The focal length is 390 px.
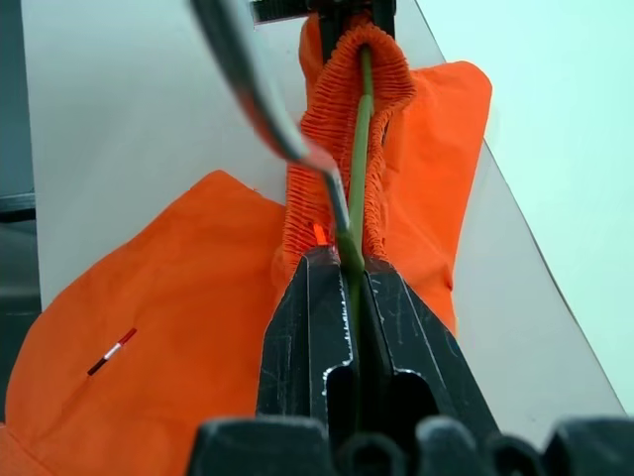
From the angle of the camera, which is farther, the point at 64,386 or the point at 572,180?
the point at 572,180

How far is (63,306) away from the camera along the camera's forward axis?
0.800 feet

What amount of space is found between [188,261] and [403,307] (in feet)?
0.748

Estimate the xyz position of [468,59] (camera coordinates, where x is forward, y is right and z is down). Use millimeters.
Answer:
(362, 145, -166)

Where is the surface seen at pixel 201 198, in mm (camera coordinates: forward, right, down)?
(285, -81, -28)

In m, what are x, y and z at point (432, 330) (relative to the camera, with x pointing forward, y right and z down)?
(0.066, 0.020, 0.016)

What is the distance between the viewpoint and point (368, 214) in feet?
0.350

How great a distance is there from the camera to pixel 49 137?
28.5cm

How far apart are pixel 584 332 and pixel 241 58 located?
33.5 cm

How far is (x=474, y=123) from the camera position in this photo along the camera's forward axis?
1.067 feet

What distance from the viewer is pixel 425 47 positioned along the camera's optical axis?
14.11 inches

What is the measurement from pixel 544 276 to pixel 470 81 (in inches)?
6.90

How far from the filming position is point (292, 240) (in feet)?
0.436

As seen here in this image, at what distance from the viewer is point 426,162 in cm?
30.3

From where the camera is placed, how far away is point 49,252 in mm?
254

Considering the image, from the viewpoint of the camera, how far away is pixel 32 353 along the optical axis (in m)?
0.232

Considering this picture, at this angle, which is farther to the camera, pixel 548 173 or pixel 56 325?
pixel 548 173

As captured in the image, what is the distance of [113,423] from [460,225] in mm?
270

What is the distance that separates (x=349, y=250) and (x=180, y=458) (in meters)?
0.216

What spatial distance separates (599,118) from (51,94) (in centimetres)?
47.3

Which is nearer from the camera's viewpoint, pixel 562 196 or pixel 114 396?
pixel 114 396
